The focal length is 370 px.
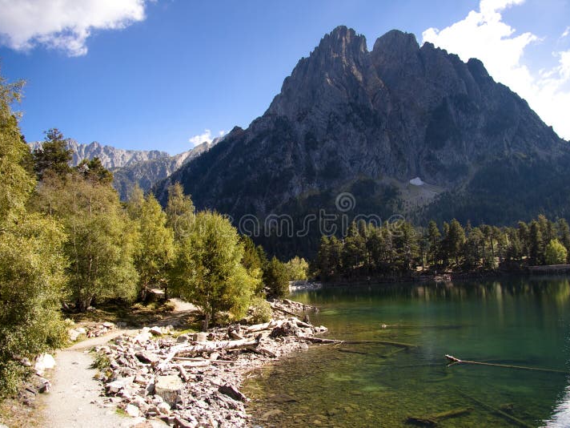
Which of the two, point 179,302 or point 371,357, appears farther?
point 179,302

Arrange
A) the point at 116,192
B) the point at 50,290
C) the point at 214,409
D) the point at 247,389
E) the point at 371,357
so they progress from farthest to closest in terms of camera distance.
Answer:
the point at 116,192 > the point at 371,357 > the point at 247,389 > the point at 214,409 > the point at 50,290

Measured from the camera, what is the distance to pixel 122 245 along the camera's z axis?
4716 centimetres

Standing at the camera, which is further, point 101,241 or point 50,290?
point 101,241

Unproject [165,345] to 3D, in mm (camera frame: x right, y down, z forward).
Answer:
(-11235, 12320, 35487)

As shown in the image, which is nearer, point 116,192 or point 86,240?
point 86,240

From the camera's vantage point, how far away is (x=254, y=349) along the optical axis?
126 ft

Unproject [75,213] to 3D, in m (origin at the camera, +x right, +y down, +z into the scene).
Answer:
(-26.54, -0.04, 48.21)

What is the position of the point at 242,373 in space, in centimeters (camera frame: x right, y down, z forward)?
(-360, 1343, 3167)

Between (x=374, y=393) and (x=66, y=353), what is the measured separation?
76.5 ft

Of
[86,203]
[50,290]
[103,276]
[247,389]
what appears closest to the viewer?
[50,290]

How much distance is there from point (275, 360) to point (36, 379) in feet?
66.5

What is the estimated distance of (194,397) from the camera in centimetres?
2345

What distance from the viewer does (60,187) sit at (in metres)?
54.4

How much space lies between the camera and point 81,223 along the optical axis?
4311cm

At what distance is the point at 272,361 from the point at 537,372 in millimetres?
22078

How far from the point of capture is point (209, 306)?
145ft

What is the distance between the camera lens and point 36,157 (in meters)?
61.8

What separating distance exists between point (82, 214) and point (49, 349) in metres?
29.5

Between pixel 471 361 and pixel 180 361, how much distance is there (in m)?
24.7

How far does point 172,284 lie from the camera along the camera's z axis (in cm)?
4660

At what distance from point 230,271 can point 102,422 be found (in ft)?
89.4

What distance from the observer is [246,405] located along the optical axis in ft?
79.0
